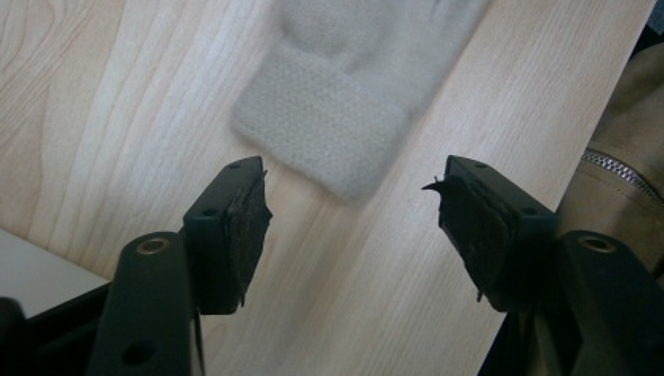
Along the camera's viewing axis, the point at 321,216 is 173 mm out.
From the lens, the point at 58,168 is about 166 mm away.
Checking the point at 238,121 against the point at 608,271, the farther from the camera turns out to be the point at 238,121.
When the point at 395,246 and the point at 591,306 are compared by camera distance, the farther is the point at 395,246.
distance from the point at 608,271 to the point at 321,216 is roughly 124 mm
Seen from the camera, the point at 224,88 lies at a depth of 173 mm.
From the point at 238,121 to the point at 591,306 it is 142 mm.
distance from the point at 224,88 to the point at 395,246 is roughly 119 mm
